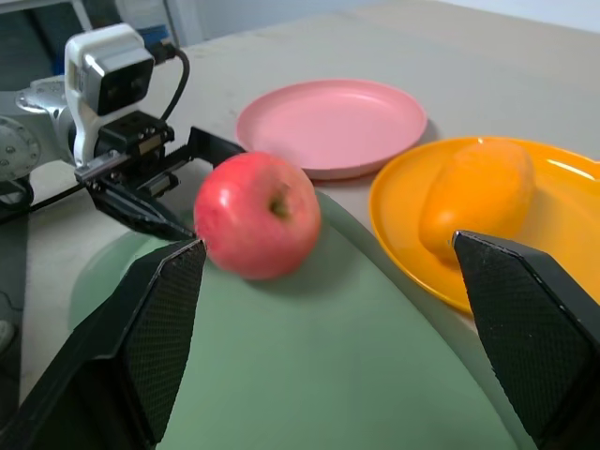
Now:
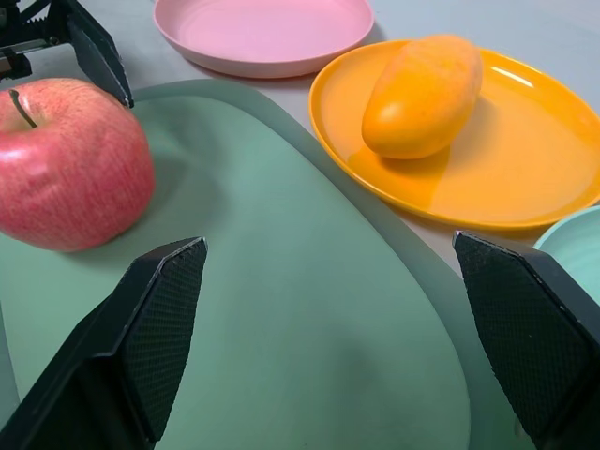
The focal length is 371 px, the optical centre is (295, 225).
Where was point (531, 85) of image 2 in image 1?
[592, 178]
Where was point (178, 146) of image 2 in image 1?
hidden
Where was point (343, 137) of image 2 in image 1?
[400, 235]
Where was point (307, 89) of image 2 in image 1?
[368, 187]
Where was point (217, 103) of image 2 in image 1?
hidden
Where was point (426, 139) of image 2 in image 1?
hidden
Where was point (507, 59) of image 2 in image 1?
[564, 154]
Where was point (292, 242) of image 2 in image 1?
[352, 340]
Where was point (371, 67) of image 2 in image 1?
[426, 167]
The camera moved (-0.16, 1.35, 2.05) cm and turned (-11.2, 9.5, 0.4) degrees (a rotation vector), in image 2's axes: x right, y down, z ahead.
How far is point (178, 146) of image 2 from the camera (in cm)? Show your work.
Match in image 1: hidden, so can't triangulate
Depth ~ 23.7 cm
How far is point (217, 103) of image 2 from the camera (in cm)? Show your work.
Match in image 1: hidden, so can't triangulate
Depth ~ 26.6 cm
